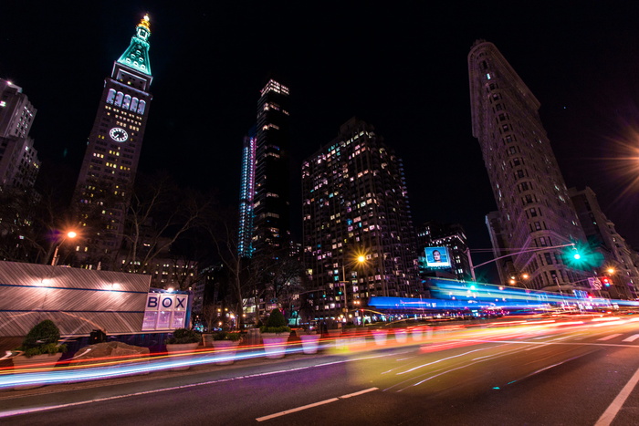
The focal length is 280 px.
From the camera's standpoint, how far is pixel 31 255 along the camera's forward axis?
34.9 metres

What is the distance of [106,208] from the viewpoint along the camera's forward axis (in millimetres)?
28375

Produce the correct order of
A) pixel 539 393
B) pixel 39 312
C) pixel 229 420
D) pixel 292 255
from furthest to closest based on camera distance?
pixel 292 255
pixel 39 312
pixel 539 393
pixel 229 420

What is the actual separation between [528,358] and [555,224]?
88.4 metres

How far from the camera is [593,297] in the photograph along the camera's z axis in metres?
76.0

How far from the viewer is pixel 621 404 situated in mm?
5262

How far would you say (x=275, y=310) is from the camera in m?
17.1

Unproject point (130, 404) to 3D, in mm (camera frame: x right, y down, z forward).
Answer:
(-4401, 4476, 6438)

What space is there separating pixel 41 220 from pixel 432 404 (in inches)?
1443

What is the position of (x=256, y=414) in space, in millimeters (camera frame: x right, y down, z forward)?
(-1258, 4002, 5469)

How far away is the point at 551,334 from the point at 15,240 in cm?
5330

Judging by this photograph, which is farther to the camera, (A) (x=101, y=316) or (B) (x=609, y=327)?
(B) (x=609, y=327)

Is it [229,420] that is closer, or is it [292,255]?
[229,420]

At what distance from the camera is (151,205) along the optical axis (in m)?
28.3

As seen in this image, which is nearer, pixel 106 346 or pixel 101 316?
pixel 106 346

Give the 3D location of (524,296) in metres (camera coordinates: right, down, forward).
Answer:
(49.52, 20.29, 66.62)

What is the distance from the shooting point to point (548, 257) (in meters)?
70.1

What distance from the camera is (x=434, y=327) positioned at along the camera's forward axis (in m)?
29.4

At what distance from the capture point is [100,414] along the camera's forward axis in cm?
575

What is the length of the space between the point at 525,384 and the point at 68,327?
77.8 feet

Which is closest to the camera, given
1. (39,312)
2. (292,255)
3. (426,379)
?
(426,379)

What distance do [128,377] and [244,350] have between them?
6.52 m

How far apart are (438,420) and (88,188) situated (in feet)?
123
